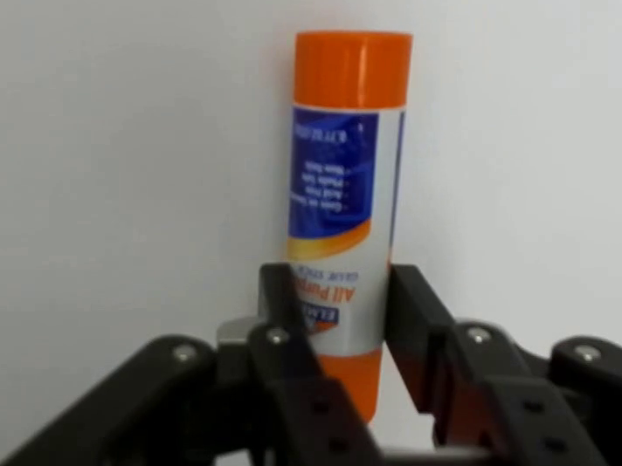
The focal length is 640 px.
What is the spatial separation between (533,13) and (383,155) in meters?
0.07

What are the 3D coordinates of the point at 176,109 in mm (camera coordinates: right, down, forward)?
(-36, -33, 169)

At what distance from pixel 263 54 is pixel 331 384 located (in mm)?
98

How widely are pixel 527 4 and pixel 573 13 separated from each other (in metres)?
0.01

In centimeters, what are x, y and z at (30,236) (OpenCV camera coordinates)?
(-7.9, 0.1, 17.2)

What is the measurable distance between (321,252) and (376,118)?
1.37 inches

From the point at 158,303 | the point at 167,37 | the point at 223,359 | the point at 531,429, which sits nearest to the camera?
the point at 531,429

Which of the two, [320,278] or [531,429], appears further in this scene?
[320,278]

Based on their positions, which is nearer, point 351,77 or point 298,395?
point 298,395

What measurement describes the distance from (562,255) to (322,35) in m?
0.12

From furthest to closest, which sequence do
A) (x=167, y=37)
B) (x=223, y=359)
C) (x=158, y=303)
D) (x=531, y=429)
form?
(x=158, y=303) → (x=167, y=37) → (x=223, y=359) → (x=531, y=429)

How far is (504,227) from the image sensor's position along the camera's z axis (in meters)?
0.21

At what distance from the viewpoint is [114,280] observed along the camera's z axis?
18.4 centimetres

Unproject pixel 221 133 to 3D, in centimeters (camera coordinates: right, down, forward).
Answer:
(-2.5, -2.7, 17.5)

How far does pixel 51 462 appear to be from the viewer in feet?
0.28

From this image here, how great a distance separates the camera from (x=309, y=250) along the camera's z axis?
16.1 cm

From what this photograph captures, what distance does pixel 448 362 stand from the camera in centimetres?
13.2

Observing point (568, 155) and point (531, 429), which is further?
point (568, 155)

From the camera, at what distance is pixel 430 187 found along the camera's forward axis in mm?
199

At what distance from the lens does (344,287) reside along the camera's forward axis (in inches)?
6.37

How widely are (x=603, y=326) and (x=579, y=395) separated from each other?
0.12m

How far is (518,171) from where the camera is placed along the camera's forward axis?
0.670 ft

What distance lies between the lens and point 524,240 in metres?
0.21
